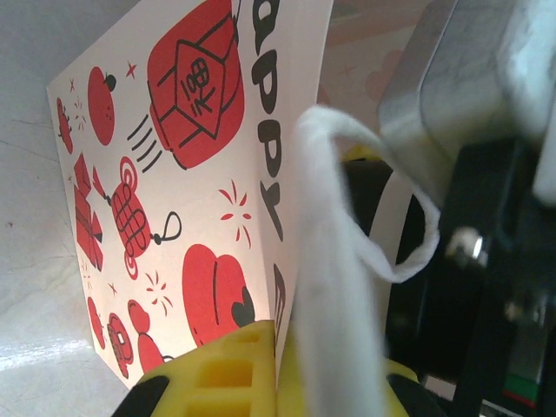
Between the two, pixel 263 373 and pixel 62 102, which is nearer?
pixel 263 373

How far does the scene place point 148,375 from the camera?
6.3 cm

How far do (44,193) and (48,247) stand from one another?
4.0 centimetres

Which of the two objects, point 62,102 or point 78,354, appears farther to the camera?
point 78,354

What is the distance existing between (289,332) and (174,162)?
0.088m

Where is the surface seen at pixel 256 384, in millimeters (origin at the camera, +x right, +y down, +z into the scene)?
(-3, 31, 60)

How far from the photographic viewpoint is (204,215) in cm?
12.7

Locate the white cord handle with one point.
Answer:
(347, 244)

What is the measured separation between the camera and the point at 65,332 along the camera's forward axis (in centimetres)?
25.9

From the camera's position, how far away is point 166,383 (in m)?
0.061

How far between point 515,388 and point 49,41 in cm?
31.5

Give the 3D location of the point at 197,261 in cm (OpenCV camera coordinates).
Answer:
(-3.0, 2.0, 13.4)

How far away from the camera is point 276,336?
77mm

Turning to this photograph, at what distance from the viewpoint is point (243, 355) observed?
7.1 centimetres

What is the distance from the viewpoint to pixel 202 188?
0.412 feet

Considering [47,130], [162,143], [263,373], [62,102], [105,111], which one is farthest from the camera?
[47,130]

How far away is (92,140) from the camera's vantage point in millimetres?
191
